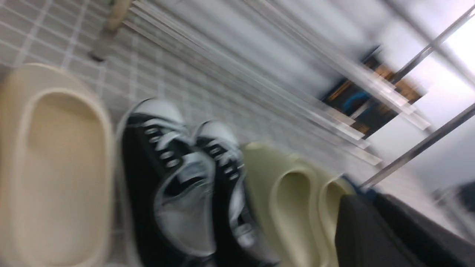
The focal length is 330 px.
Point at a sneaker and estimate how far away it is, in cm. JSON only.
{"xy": [169, 169], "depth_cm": 34.5}
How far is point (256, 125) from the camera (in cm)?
73.0
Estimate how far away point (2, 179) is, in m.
0.28
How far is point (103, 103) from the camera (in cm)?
46.3
